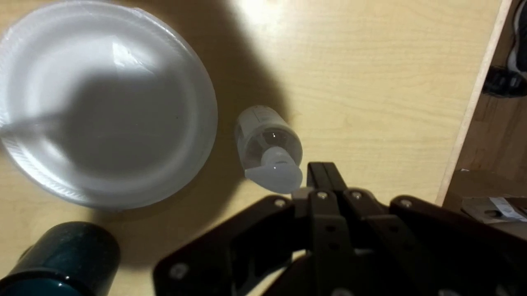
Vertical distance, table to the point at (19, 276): 94 millimetres
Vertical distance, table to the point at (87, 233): 22 millimetres
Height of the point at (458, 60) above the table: 0 millimetres
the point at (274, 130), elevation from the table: 98 millimetres
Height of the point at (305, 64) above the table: 0 millimetres
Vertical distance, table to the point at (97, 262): 60 millimetres
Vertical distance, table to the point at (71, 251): 59 millimetres
